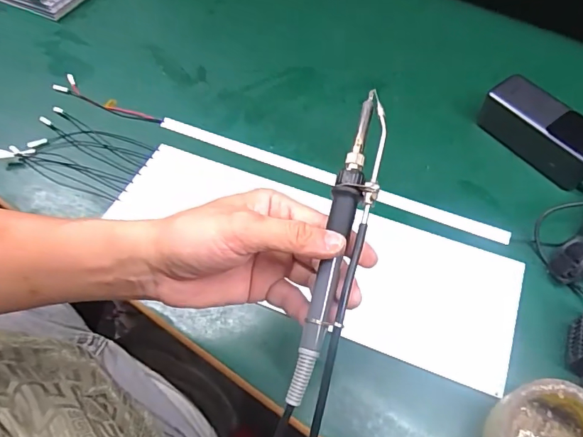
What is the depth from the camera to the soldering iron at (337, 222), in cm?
29.2
